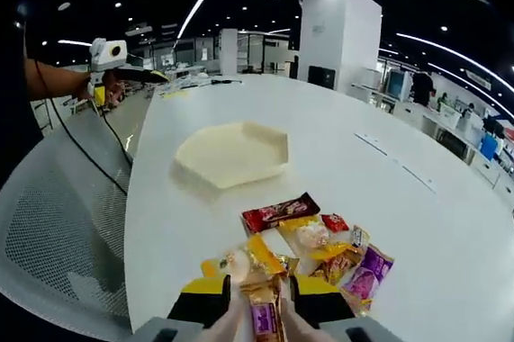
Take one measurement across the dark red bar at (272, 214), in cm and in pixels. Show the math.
True span: about 9.9 cm
Edge pixels: (243, 224), (315, 202)
Span in the image = sqrt((315 - 243)^2 + (224 - 202)^2) = 75 px
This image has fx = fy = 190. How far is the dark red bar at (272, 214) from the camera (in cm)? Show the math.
Depth = focal length * true span / span in the image = 190 * 9.9 / 75 = 25.1 cm
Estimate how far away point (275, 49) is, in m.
4.99
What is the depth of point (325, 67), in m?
2.42
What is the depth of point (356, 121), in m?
0.60
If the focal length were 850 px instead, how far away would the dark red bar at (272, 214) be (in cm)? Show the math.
Depth = focal length * true span / span in the image = 850 * 9.9 / 75 = 112.2 cm
